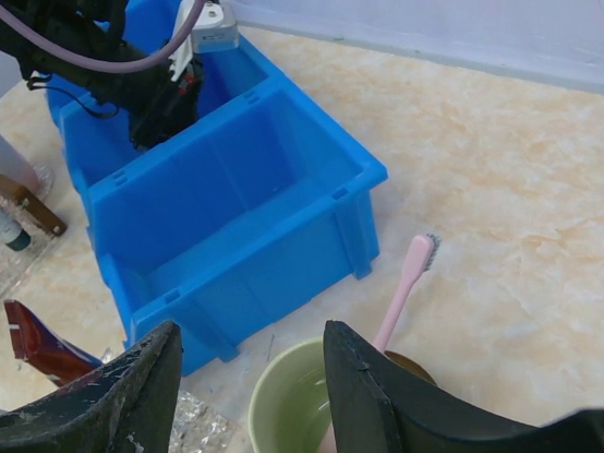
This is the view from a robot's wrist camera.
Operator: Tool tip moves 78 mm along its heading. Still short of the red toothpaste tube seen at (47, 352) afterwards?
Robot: No
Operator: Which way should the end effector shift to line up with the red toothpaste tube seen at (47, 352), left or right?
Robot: Left
